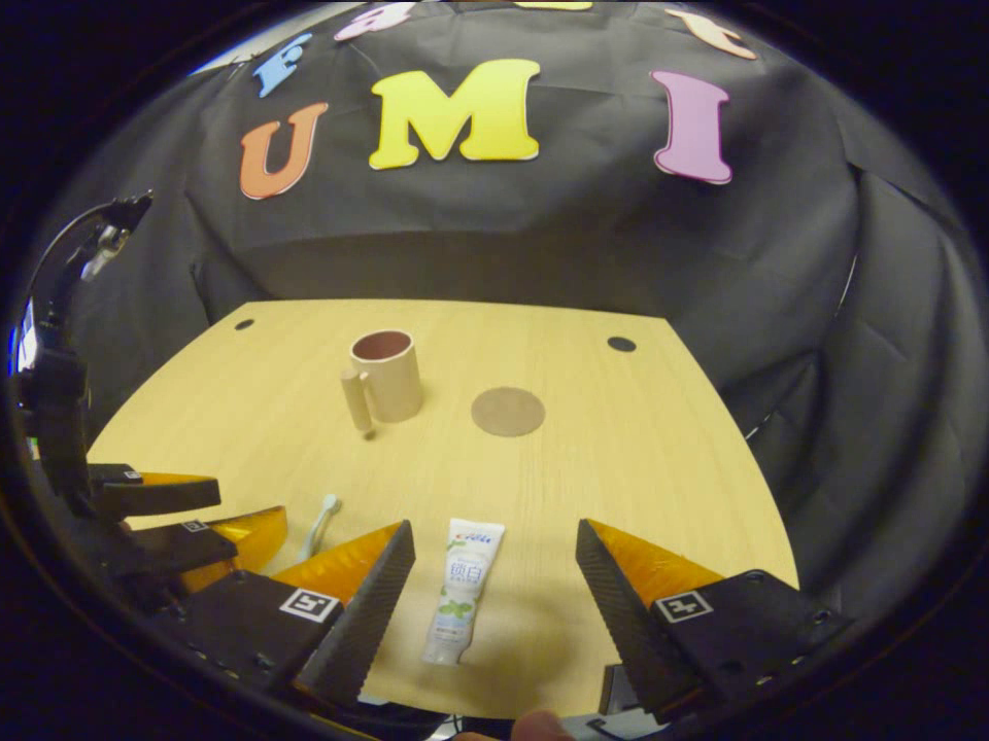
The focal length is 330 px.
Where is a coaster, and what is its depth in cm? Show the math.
Position in the image: (506, 408)
Edge pixels: (472, 412), (544, 412)
Apparent span = 544 - 472 = 72 px
Physical span ≈ 9.3 cm
Depth = focal length × physical span / apparent span = 330 × 9.3 / 72 = 42.6 cm
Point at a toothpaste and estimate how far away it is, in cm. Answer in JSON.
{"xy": [474, 536], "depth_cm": 25.5}
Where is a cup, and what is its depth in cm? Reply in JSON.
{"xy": [382, 382], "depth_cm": 36.4}
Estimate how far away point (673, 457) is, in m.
0.36
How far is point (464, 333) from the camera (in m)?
0.60
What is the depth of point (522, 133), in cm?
43.8
